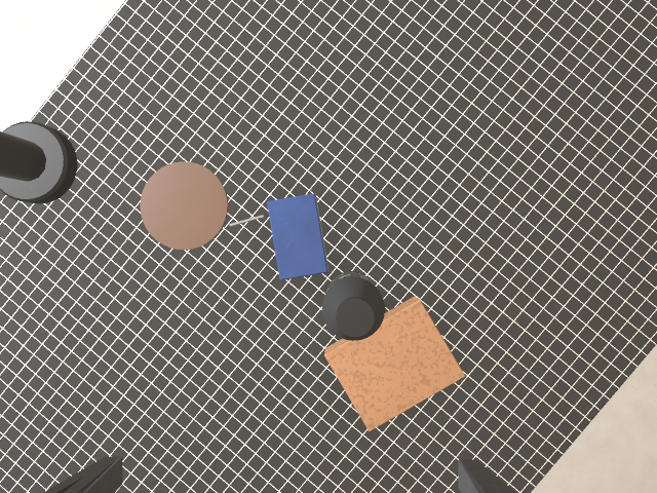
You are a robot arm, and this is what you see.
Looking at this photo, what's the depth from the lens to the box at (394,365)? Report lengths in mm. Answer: Roughly 440 millimeters from the viewpoint.
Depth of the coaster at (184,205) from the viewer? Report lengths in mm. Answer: 478 millimeters or so.
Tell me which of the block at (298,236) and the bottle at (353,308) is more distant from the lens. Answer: That would be the block.
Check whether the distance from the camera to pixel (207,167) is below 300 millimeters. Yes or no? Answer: No
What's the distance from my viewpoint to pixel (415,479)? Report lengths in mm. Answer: 473 millimeters from the camera.
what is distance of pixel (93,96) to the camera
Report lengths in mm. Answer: Approximately 486 millimeters.
